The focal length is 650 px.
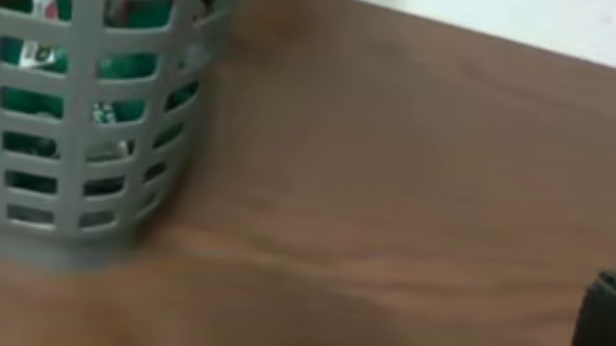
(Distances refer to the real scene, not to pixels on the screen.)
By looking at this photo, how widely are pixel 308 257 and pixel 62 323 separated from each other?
0.454 feet

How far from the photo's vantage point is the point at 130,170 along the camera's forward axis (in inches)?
10.28

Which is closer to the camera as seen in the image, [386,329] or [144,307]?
[144,307]

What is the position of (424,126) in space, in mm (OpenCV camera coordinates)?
(86, -36, 500)

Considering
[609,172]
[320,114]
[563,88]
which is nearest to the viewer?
[320,114]

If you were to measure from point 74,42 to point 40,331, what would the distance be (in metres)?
0.156

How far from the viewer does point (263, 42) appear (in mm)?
526

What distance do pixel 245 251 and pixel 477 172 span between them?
19.6 cm

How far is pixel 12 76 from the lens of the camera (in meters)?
0.210

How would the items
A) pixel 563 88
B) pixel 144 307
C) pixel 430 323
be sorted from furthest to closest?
pixel 563 88
pixel 430 323
pixel 144 307

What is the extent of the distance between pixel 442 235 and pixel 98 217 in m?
0.220

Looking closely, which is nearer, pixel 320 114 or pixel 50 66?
pixel 50 66

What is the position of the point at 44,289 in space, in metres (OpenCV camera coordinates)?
(-0.129, 0.057, 0.309)

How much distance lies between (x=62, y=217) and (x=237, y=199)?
133 millimetres

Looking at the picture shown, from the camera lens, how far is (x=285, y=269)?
36.2 centimetres

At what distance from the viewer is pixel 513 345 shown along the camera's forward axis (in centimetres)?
37.1

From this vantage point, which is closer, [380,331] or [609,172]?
[380,331]

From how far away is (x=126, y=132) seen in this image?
24.1cm

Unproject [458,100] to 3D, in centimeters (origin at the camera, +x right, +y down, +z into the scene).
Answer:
(12.0, -6.0, 54.0)

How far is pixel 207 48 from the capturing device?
24.2 cm

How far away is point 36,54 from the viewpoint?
236 mm

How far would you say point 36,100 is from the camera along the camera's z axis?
23.0 centimetres

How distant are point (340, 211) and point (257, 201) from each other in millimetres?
53
